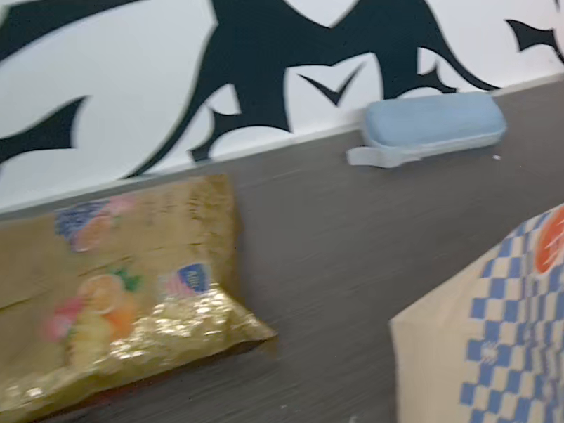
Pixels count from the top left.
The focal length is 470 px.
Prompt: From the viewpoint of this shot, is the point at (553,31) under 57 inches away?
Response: yes

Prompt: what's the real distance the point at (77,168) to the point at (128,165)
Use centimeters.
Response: about 4.6 centimeters

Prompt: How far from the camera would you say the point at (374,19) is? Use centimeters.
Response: about 57.9 centimeters

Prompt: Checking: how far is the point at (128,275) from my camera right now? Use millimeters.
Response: about 429 millimeters

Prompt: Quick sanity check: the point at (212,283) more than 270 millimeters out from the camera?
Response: yes

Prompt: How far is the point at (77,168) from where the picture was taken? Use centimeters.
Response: about 61.9 centimeters

